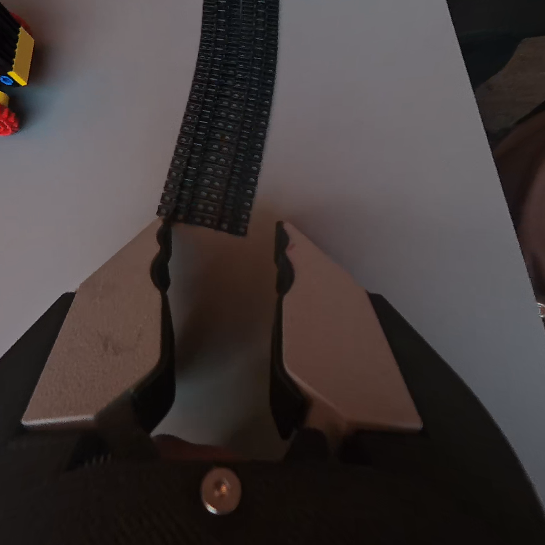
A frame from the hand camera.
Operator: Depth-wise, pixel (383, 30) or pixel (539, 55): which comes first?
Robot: Pixel (383, 30).
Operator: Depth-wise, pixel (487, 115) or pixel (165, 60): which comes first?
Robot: Pixel (165, 60).
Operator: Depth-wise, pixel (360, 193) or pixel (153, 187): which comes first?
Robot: Pixel (153, 187).
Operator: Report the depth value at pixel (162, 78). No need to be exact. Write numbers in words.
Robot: Sixteen centimetres.
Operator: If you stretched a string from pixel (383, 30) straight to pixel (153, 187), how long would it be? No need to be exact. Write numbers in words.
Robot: Sixteen centimetres.
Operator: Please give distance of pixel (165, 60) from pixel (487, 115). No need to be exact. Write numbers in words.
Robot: One hundred thirty-one centimetres.
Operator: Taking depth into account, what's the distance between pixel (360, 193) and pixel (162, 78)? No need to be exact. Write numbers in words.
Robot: Twelve centimetres.
